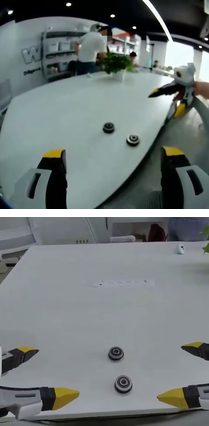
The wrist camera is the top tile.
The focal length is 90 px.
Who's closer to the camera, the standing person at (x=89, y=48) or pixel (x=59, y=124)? pixel (x=59, y=124)
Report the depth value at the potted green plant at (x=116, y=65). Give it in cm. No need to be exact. 85
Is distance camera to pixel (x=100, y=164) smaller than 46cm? yes
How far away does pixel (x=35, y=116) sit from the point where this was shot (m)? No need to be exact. 0.40
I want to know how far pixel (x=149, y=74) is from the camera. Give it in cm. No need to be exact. 147
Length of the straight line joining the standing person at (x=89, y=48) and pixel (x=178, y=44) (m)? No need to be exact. 4.75
